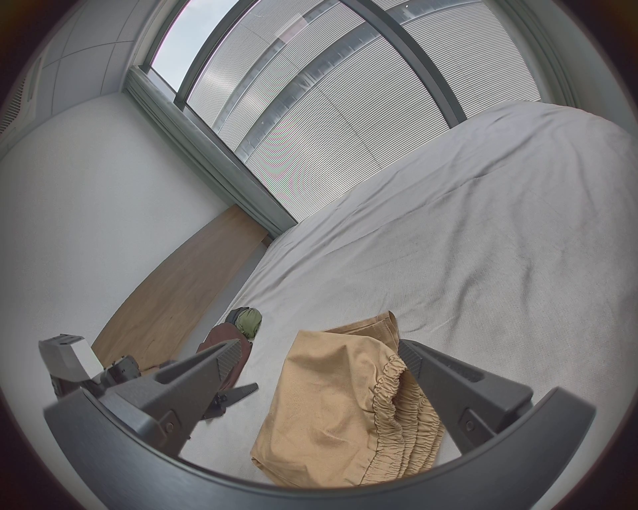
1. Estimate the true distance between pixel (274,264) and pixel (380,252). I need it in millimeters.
about 644 mm
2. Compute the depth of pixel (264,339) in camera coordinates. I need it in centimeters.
about 45.0 cm
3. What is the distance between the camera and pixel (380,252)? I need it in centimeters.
about 38.1 cm
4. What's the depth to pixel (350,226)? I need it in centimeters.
about 59.9 cm
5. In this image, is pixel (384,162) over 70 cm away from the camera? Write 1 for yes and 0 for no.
1
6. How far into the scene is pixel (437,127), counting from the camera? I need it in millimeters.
about 781 mm
